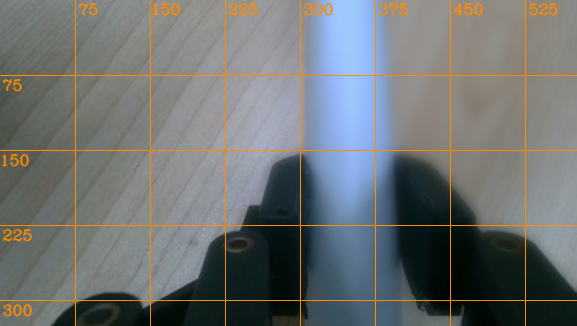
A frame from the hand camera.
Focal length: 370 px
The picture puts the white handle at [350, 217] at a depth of 8 cm.
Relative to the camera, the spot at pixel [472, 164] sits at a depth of 12 cm.
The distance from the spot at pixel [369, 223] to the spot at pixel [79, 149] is 9 cm.
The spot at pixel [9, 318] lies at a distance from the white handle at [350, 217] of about 10 cm.
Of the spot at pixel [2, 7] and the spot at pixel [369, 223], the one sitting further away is the spot at pixel [2, 7].
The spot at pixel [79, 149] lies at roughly 12 cm from the camera.
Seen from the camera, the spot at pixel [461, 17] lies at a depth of 13 cm.
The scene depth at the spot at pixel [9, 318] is 10 cm.
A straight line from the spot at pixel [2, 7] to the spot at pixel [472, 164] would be 17 cm long.
